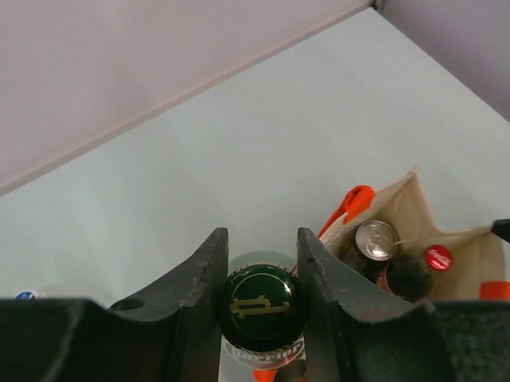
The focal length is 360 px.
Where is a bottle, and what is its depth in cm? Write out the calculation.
Pixel: (407, 278)
Endpoints: (400, 257), (433, 283)
Apparent size = sqrt((433 - 400)**2 + (283 - 257)**2) = 42 px
True size ~ 4.7 cm
Depth = focal length * true size / apparent size = 360 * 4.7 / 42 = 40.3 cm
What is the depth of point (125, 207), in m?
0.66
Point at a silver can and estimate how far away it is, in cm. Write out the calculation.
Pixel: (377, 238)
Endpoints: (376, 220), (376, 260)
Apparent size = 260 - 220 = 40 px
True size ~ 5.2 cm
Depth = focal length * true size / apparent size = 360 * 5.2 / 40 = 46.8 cm
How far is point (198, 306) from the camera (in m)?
0.07
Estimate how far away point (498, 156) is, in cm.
67.7
